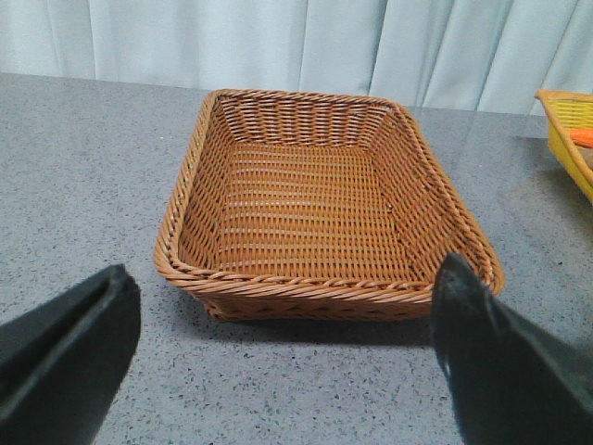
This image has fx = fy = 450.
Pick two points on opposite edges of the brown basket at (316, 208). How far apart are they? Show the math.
True size ~ 24.0 cm
Opposite edges: (169, 204), (463, 204)
Size in pixels = 463 - 169 = 294 px
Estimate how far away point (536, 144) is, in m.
0.676
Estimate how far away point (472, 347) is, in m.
0.088
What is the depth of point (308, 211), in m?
0.452
